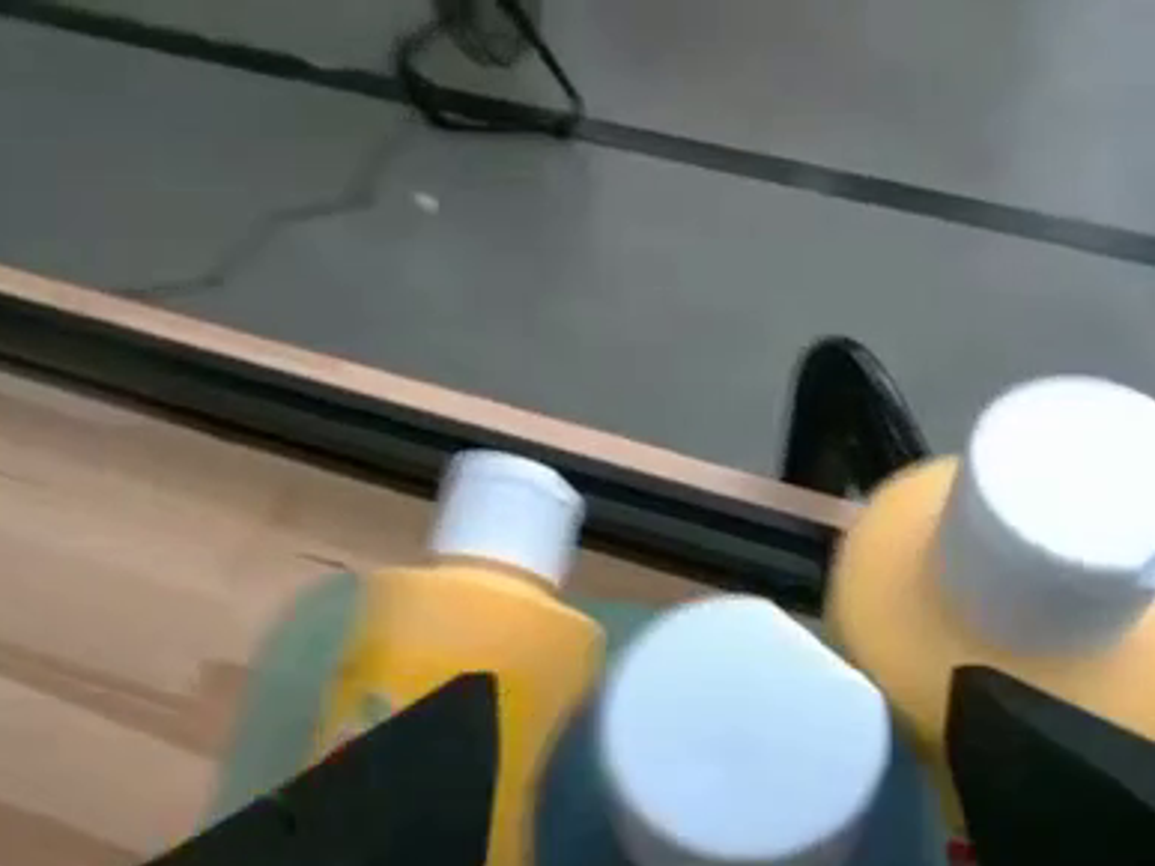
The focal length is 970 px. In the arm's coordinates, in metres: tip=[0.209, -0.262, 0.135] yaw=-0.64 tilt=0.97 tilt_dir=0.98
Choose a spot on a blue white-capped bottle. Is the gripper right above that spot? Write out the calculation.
Blue white-capped bottle: pixel (735, 807)
Spot straight below the gripper: (742, 700)
Gap right in the image ~ -0.002 m
Gap up in the image ~ -0.016 m
Image right, in the arm's axes = (cos(yaw), sin(yaw)) = (cos(-0.64), sin(-0.64)) = (0.802, -0.597)
Image up, in the arm's axes = (-sin(yaw), cos(yaw)) = (0.597, 0.802)
Move = gap right * image right + gap up * image up = -0.002 * (0.802, -0.597) + (-0.016) * (0.597, 0.802) = (-0.011, -0.012) m
Goal = tip + move = (0.209, -0.262) + (-0.011, -0.012) = (0.198, -0.274) m
Length of the move = sqrt((-0.011)**2 + (-0.012)**2) = 0.016 m
Lined up (within 0.02 m)? 0.016 < 0.02, so yes
